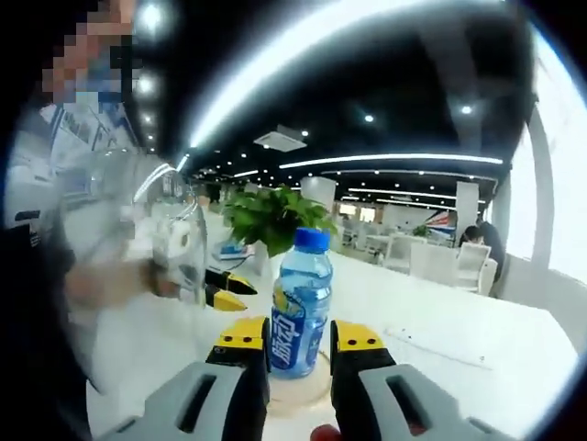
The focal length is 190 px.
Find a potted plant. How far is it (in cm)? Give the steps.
Location: (266, 218)
Opposite edges: (244, 242), (306, 198)
Size in the image = √((306 − 244)² + (242 − 198)²) = 76 px
Physical size ≈ 23.6 cm
Depth = focal length × physical size / size in the image = 190 × 23.6 / 76 = 59.0 cm
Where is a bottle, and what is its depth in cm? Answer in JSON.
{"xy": [303, 291], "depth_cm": 19.3}
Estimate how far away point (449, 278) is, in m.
1.096
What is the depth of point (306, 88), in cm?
230.2
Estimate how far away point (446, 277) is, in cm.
111.5
